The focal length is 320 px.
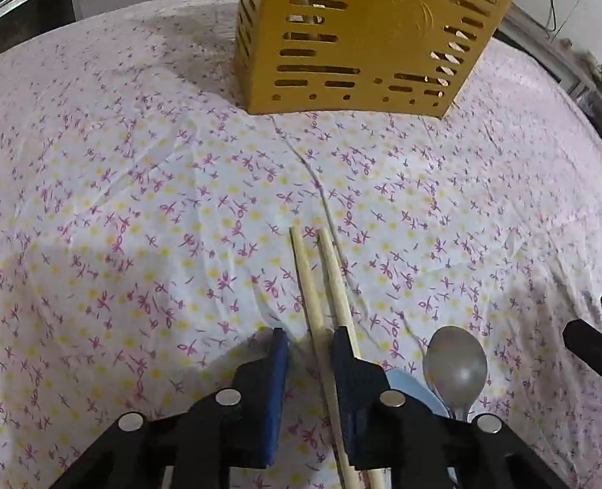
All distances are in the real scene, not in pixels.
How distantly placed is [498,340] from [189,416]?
5.97 inches

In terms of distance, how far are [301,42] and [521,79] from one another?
376mm

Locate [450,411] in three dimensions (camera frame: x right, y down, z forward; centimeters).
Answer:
(6.7, 7.5, 11.8)

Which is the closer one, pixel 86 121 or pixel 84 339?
pixel 84 339

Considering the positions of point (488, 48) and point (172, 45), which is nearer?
point (172, 45)

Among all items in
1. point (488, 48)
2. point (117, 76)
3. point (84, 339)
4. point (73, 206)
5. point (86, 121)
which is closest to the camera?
point (84, 339)

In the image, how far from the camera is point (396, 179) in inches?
6.84

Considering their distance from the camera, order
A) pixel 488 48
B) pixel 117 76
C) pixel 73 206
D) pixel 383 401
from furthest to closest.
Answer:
pixel 488 48 → pixel 117 76 → pixel 73 206 → pixel 383 401

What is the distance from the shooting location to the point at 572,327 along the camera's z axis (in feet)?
0.40

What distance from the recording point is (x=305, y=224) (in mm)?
147

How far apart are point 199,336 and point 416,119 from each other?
19.8cm

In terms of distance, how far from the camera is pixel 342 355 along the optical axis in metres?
0.10

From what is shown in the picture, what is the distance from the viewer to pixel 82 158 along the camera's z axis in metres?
0.14

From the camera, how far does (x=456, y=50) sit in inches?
6.27

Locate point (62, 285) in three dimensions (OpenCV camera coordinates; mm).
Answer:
(-106, 16, 111)

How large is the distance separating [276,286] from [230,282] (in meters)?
0.02

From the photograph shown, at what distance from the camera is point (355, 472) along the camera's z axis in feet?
0.33

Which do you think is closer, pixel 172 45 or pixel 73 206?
pixel 73 206

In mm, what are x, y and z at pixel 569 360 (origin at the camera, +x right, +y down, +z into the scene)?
(175, 73, 142)

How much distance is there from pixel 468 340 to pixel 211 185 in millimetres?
146

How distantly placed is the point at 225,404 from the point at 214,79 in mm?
191

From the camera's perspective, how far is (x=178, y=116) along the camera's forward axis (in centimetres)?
16.3

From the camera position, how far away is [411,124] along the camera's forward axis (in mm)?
202
